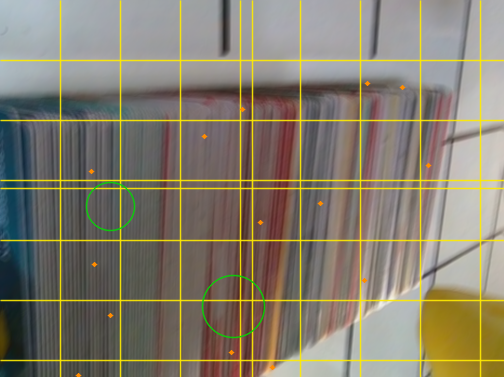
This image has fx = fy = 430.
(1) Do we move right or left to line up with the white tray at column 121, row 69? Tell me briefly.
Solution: From what I can see, left.
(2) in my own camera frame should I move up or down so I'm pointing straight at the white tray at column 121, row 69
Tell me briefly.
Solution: I'd say up.
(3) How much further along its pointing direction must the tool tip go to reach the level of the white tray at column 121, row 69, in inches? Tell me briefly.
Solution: Around 2.9in forward.
